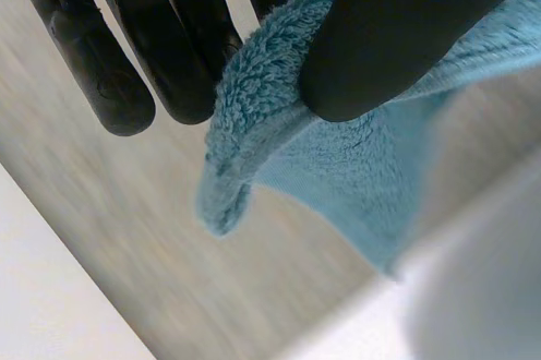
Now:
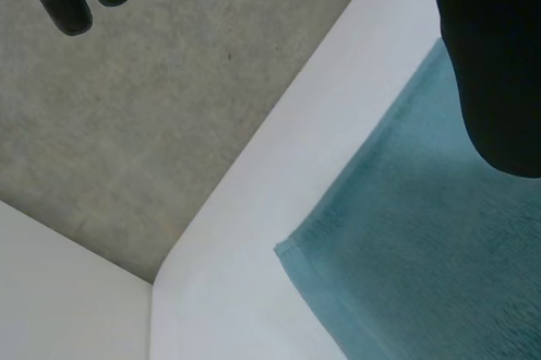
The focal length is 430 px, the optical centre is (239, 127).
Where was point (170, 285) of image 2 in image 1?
out of view
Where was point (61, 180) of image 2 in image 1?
[157, 280]
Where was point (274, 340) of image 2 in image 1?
out of view
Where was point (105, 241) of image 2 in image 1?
[179, 359]
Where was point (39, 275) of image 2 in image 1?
out of view
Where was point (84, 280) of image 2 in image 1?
out of view
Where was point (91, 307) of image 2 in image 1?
out of view
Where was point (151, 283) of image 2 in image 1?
out of view
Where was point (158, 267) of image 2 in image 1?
out of view
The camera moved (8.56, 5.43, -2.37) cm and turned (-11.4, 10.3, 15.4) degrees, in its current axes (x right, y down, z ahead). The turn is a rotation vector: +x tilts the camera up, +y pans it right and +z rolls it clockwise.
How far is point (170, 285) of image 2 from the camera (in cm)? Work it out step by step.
Same point in image 1: out of view, so can't triangulate
Depth by eye ~ 58.3 cm
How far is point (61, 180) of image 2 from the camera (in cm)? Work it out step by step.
Same point in image 1: (157, 280)
Lens distortion: small
With the camera's turn undone = (157, 280) rotated by (11.4, -10.3, -15.4) degrees = (114, 220)
Parallax in x = 114 - 61 = 53 px
Pixels from centre = 114 - 239 = -125 px
Depth = (focal length * move right - pixels from centre * move ahead) / parallax = (430 * 8.56 - (-125) * (-2.37)) / 53 = (3680.8 - 296.25) / 53 = 3384.55 / 53 = 63.9 cm
